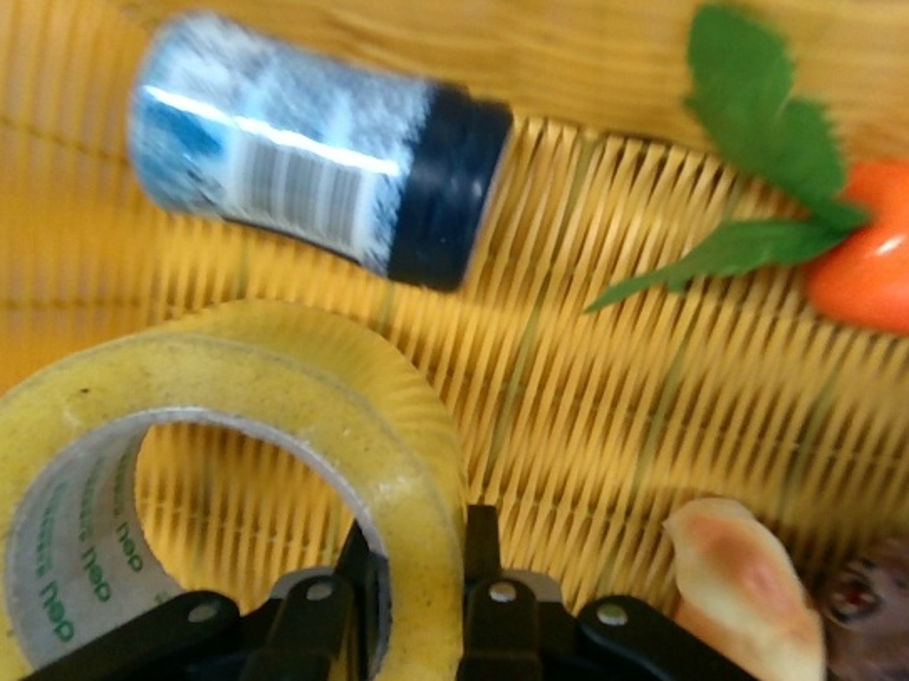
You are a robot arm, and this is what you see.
width across the jar (cm) = 4.1
true length of the jar (cm) = 7.9
true distance the small brown toy seen at (889, 618) to the jar seen at (321, 158) (cm) = 18.4
the jar camera distance (cm) = 13.8
farther one between the tape and the small brown toy = small brown toy
